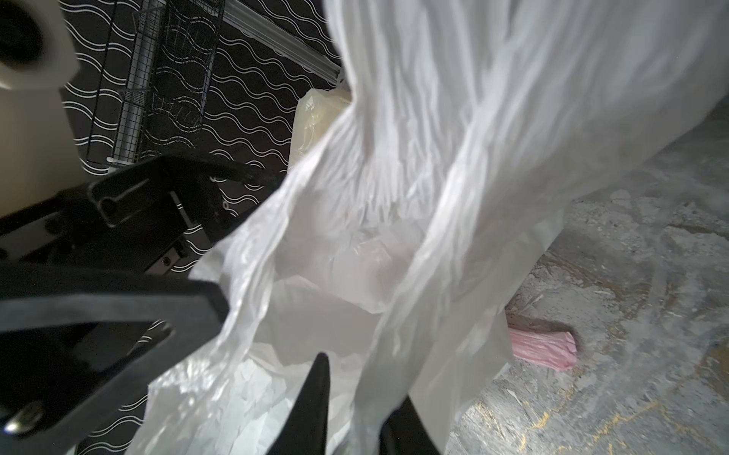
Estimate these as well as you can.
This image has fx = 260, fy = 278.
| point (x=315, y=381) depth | 7.9 centimeters. |
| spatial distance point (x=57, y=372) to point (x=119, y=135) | 56.2 centimeters. |
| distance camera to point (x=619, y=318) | 20.7 centimeters. |
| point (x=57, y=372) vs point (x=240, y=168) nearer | Point (x=57, y=372). |
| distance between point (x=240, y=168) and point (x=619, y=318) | 30.8 centimeters. |
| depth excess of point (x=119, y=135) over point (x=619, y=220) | 26.2 centimeters. |
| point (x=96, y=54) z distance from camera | 45.8 centimeters. |
